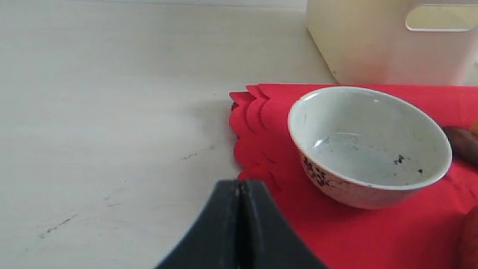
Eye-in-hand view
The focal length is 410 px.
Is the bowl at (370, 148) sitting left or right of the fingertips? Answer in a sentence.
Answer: To center on the bowl at (370, 148), the arm must translate right.
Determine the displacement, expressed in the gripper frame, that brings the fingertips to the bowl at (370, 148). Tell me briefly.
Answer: Move 11.7 cm right, 9.8 cm down and 23.0 cm forward.
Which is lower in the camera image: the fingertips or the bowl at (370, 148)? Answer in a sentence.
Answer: In the camera image, the fingertips appear lower than the bowl at (370, 148).
